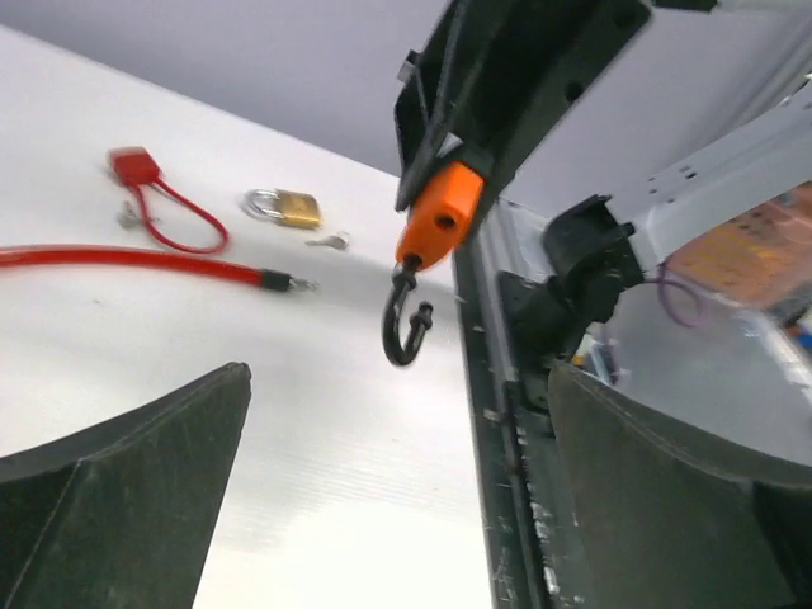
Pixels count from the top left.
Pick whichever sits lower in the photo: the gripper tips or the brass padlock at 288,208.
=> The gripper tips.
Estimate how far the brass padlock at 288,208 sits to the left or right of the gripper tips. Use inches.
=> 4.5 inches to the left.
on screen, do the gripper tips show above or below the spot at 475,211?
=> Below.
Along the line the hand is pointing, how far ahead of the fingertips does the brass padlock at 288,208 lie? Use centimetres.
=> About 31.1 centimetres.
